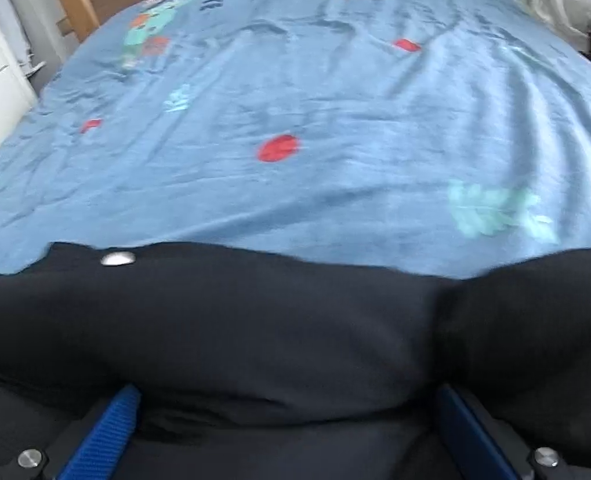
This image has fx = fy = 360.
Input: So how far away from us is the surface at x=20, y=236 in this picture in mm? No need to be exact. Number only.
Output: 349
Input: What distance separates the surface at x=329, y=425 from the camera in mm? No need to be exact. Number only.
Output: 110
Input: From this vantage point, how far off is the surface at x=95, y=133 in mm? No need to be exact. Number only.
Output: 494
Input: Next, the distance between the surface at x=95, y=133 and the surface at x=29, y=330. [mm] No need to be exact. Number only.
Output: 493
